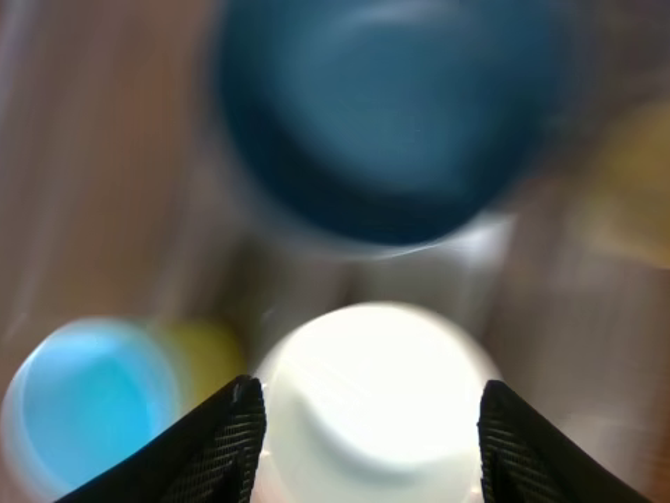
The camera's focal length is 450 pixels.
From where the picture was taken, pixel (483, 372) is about 273 mm away.
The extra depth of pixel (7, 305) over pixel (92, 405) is 122 mm.
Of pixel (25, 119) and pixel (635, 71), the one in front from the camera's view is pixel (635, 71).
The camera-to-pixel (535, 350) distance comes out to 273 mm.
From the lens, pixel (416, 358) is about 271 mm away.
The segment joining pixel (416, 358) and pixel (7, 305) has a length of 306 mm.
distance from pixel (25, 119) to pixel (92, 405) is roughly 246 mm
